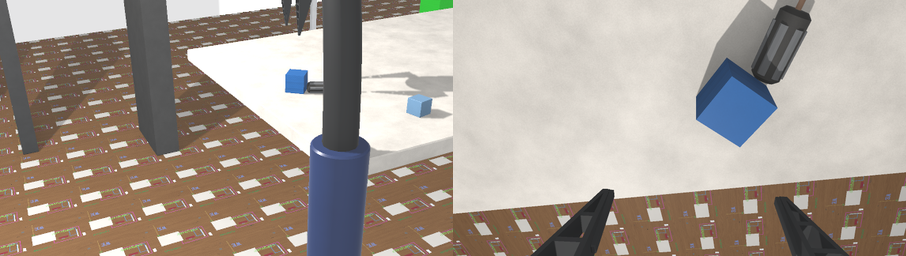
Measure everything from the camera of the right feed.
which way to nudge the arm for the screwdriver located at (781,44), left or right Going by the photo, right.
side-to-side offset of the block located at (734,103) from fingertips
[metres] Approximately 0.03 m to the right.
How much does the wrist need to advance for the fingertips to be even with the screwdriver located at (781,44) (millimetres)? Around 93 mm to go.
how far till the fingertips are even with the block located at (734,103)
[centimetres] The block located at (734,103): 8 cm.
